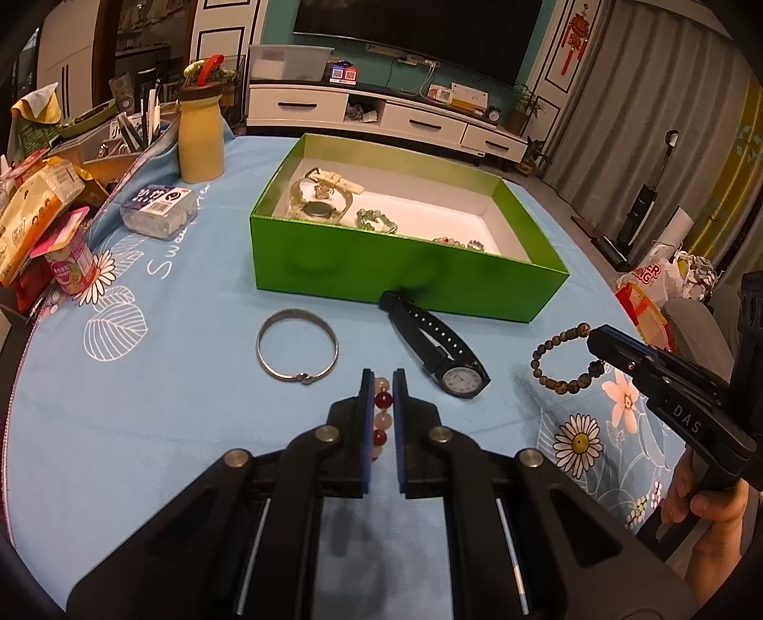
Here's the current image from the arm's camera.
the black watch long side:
11.0 cm.
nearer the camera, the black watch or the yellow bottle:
The black watch.
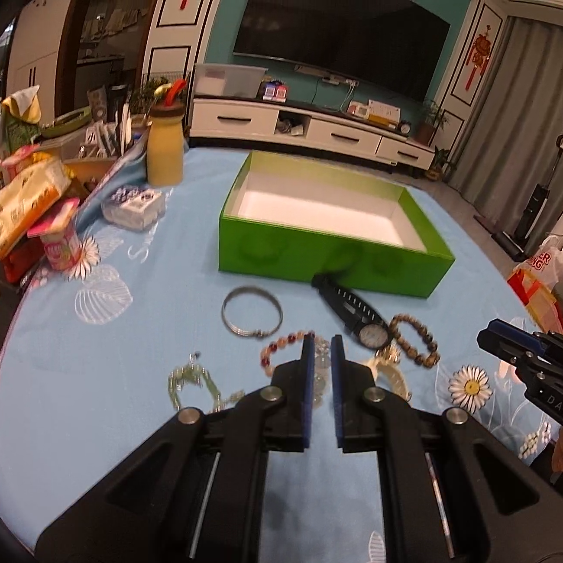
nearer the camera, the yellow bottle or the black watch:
The black watch.
